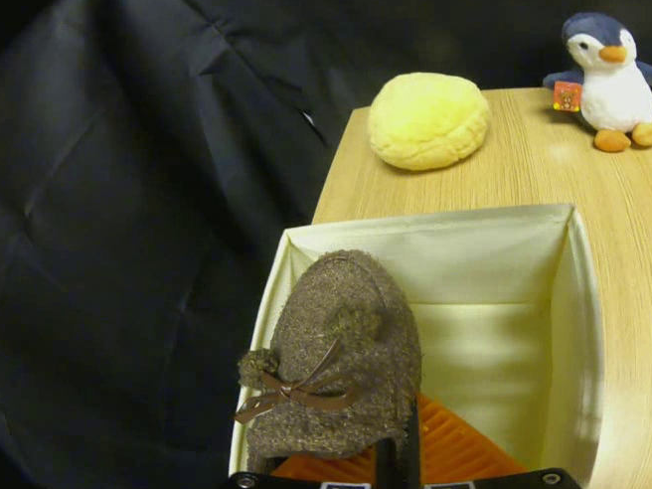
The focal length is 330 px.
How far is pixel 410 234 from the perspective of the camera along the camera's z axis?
19.6 cm

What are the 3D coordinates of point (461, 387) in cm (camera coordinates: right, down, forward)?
(11.1, 14.0, 23.5)

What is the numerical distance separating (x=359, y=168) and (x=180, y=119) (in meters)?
0.434

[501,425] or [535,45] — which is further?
[535,45]

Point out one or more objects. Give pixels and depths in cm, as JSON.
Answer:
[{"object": "open storage box", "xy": [446, 238], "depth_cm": 18.9}, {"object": "penguin toy", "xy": [611, 83], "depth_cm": 23.3}]

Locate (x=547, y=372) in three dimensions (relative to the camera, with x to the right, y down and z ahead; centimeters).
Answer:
(17.5, 12.0, 20.0)

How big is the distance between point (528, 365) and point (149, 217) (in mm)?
613

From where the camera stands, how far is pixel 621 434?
0.491 ft

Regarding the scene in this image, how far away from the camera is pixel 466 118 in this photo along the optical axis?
1.109 ft

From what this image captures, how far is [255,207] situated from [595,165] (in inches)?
28.47

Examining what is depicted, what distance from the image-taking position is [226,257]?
0.696 m

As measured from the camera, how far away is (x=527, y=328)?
22.7cm

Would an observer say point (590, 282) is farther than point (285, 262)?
No

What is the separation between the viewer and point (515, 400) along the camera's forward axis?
20.4cm

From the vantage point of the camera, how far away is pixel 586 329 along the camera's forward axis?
0.360 ft

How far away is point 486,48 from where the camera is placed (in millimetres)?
470

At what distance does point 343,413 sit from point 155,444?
562 millimetres
